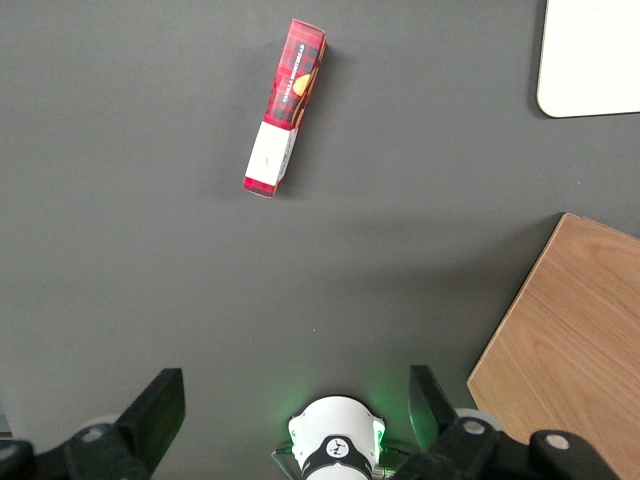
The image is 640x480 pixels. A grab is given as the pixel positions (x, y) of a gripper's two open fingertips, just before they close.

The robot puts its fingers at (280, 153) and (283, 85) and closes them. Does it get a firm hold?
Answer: No

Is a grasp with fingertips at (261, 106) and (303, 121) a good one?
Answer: Yes

